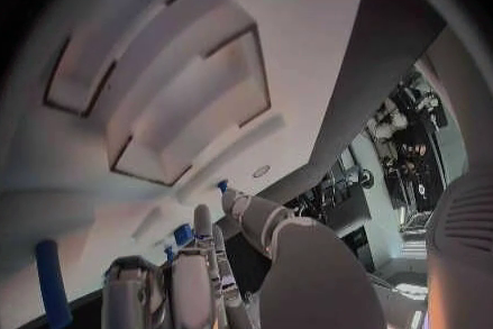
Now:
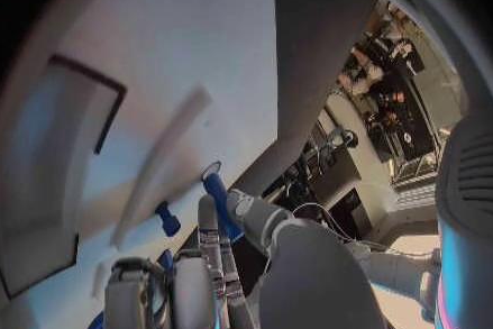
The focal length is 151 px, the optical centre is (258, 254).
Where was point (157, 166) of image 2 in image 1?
[238, 153]
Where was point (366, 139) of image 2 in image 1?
[382, 183]
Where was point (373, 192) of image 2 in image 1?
[381, 235]
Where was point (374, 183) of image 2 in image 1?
[383, 227]
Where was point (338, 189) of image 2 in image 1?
[348, 223]
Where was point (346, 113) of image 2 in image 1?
[366, 154]
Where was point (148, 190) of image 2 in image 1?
[224, 166]
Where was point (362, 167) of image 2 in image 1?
[373, 208]
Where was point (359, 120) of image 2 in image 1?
[378, 163]
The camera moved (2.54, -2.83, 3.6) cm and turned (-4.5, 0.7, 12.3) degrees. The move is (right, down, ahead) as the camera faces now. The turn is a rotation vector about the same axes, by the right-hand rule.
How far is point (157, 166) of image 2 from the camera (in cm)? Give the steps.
Same point in image 1: (238, 153)
Lens distortion: too large to triangulate
Depth by eye ≈ 6.9 cm
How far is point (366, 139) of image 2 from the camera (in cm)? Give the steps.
Same point in image 1: (382, 183)
Lens distortion: too large to triangulate
Depth by eye ≈ 199.6 cm
